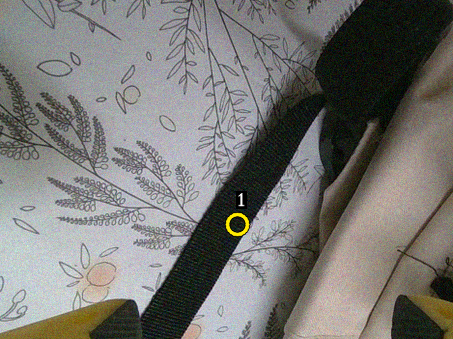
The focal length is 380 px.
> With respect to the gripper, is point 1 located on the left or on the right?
Left
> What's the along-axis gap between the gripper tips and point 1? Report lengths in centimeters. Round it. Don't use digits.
Seven centimetres
